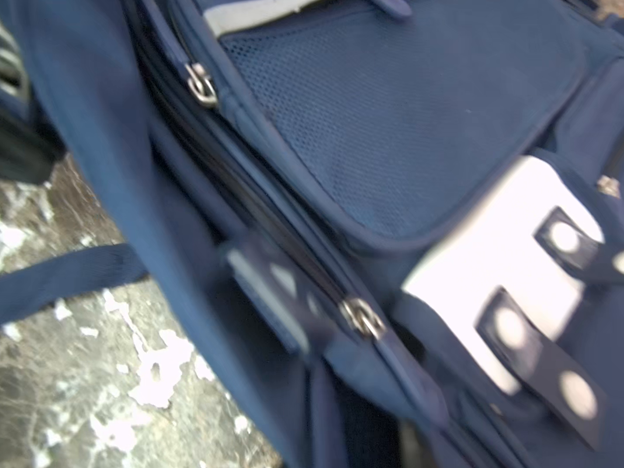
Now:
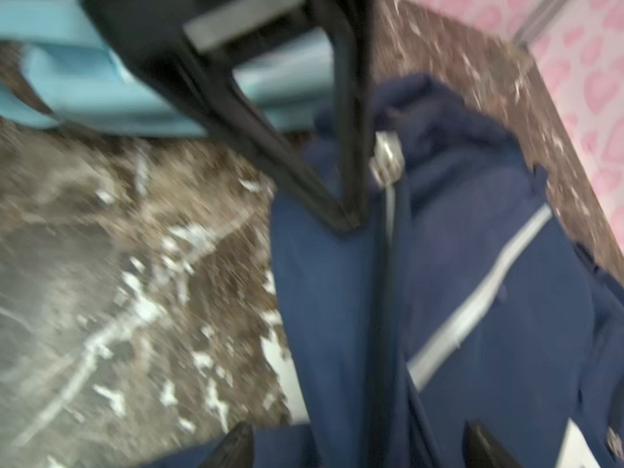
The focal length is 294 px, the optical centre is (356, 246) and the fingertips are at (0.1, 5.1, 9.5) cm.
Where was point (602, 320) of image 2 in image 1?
[597, 62]
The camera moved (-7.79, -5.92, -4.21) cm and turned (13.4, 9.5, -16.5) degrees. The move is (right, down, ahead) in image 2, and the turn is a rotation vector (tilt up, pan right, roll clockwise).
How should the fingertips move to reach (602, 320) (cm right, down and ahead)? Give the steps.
Same point in image 1: (597, 62)
Lens distortion: small, but non-square pixels can throw off triangulation
Estimated depth ≈ 25.7 cm
Right of the camera ≈ 21.5 cm
Down from the camera ≈ 6.0 cm
Offset = (right, down, depth) - fingertips = (21.5, 6.0, 25.7) - (0.1, 5.1, 9.5) = (21.4, 0.9, 16.2) cm
Between the fingers? no
